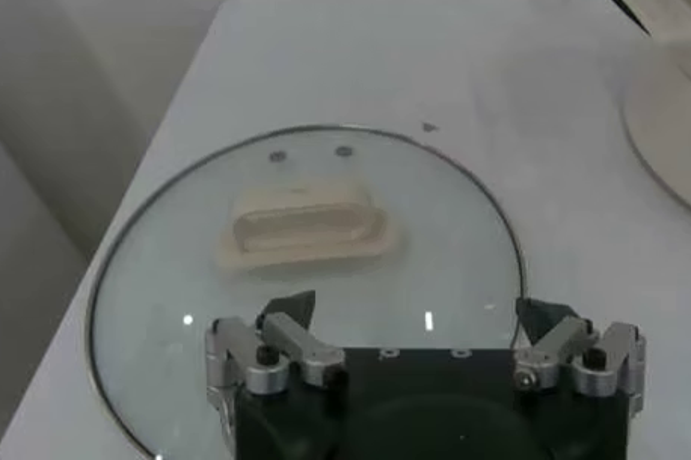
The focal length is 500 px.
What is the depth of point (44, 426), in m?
0.269
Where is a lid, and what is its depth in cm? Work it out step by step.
Location: (412, 267)
Edges: (90, 355), (492, 199)
Span in the image = sqrt((492 - 90)^2 + (355 - 199)^2) = 431 px
True span ≈ 28.4 cm
Distance from the camera = focal length * true span / span in the image = 500 * 28.4 / 431 = 32.9 cm
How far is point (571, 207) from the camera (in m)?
0.378
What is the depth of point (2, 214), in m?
0.627
